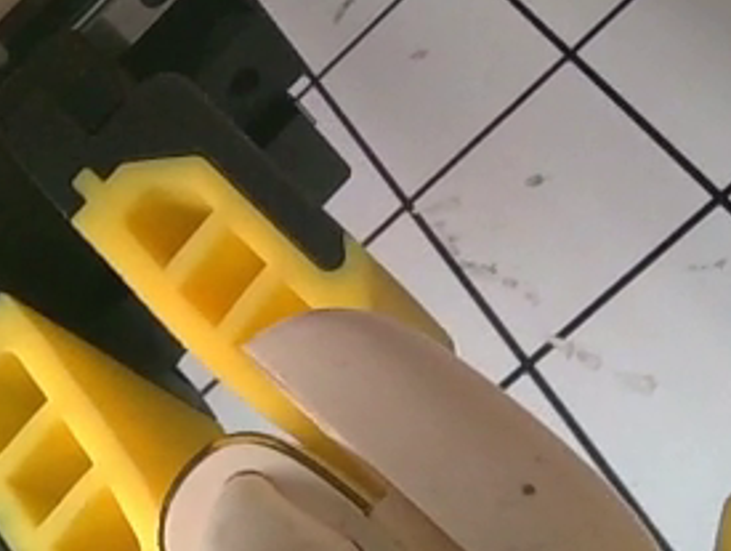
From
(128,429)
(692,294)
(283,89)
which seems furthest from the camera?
(692,294)

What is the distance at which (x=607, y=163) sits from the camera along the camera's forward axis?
44.2cm

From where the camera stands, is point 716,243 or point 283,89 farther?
point 716,243

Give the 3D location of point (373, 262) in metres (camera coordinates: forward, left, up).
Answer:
(0.138, -0.001, 0.002)

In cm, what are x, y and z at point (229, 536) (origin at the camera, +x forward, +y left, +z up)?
(10.8, 1.4, -2.6)

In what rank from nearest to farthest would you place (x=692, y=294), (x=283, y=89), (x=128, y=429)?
(x=128, y=429), (x=283, y=89), (x=692, y=294)

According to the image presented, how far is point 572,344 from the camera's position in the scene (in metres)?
0.426

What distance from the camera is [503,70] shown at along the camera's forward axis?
485mm

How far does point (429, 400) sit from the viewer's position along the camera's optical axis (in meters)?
0.102

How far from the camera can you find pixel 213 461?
0.116 meters

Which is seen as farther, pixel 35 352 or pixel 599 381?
pixel 599 381

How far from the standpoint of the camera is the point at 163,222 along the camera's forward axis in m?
0.144

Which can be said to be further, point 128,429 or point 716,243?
point 716,243

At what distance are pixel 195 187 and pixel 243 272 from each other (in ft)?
0.043

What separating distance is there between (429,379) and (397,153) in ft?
1.327

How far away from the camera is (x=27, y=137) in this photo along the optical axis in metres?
0.150

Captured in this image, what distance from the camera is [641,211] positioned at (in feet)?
1.402

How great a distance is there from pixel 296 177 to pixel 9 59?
55 millimetres

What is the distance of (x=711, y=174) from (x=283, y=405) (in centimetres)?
32.6

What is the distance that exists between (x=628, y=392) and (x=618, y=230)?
6.6 centimetres

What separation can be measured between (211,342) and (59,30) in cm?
6.1

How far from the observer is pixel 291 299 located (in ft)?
0.449

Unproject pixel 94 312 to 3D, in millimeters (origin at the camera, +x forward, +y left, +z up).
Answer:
(173, 45, -6)
